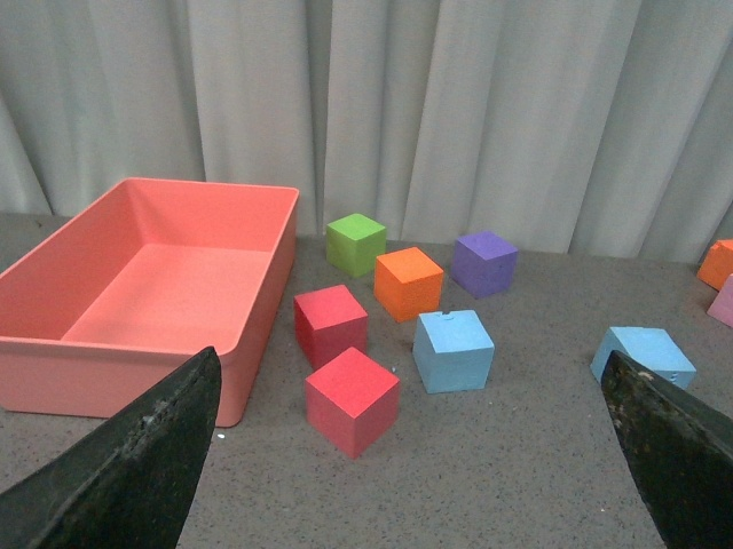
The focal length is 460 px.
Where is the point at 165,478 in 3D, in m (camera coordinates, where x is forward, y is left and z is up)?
(0.077, 0.034, -0.034)

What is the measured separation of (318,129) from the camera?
0.67m

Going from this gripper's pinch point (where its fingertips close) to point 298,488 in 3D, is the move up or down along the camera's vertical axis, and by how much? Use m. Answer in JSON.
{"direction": "down", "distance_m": 0.152}

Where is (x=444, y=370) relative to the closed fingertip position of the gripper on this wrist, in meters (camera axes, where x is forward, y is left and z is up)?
(0.347, -0.067, -0.069)

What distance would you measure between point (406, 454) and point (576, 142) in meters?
0.48

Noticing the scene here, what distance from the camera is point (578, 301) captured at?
0.62 meters

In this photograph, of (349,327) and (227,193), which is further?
(227,193)

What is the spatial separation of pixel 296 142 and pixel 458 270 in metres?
0.30

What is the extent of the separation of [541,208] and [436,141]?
192 millimetres

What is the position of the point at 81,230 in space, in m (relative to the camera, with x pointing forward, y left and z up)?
(0.538, 0.337, 0.060)

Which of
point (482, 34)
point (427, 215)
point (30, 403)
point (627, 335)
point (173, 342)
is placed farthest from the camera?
point (427, 215)

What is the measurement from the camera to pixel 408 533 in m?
0.35

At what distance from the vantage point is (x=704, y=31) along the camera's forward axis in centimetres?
54.8

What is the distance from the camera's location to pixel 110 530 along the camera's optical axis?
0.06 meters

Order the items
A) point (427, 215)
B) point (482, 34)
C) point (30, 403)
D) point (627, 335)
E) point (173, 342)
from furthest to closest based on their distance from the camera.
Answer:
point (427, 215)
point (482, 34)
point (173, 342)
point (627, 335)
point (30, 403)

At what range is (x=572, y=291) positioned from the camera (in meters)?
0.64

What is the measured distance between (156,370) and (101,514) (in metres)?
0.34

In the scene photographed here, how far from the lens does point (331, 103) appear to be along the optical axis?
614 mm

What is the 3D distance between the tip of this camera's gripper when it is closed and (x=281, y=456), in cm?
33.6

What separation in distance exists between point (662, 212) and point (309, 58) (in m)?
0.57

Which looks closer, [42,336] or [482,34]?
[42,336]

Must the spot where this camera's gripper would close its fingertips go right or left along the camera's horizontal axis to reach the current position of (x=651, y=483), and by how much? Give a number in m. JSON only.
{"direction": "right", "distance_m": 0.043}

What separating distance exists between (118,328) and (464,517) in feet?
1.39

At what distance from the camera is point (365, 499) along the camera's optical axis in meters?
0.37

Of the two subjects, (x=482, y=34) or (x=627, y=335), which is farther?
(x=482, y=34)

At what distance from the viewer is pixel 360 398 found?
0.38 metres

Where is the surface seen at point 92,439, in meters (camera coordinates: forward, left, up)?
(0.070, 0.042, -0.024)
